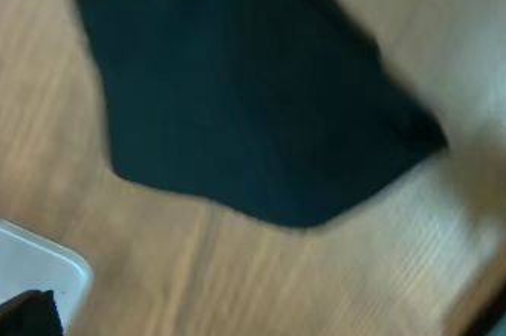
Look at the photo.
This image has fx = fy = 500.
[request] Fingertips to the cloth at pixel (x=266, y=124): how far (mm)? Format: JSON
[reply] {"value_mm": 212}
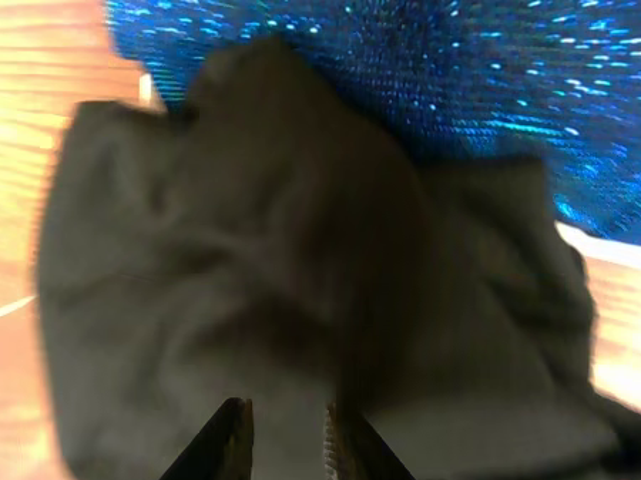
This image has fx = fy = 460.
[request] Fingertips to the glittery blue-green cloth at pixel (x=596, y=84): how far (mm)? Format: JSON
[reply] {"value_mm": 122}
